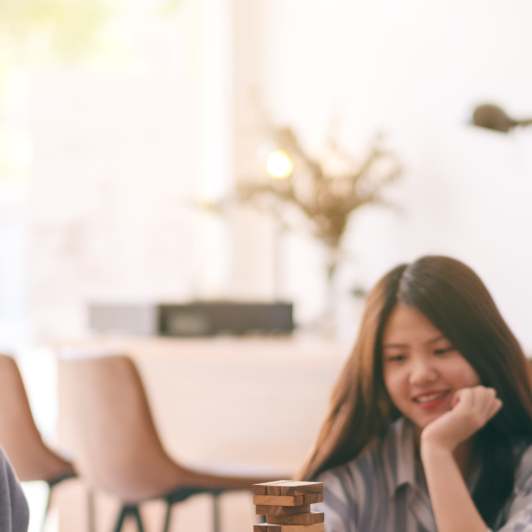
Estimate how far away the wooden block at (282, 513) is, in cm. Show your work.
Opposite edges: (256, 512), (310, 512)
True span ≈ 5.3 cm
Span in pixels = 310 - 256 = 54 px
Focal length ≈ 2310 px
Depth = focal length × true span / span in pixels = 2310 × 5.3 / 54 = 226.7 cm
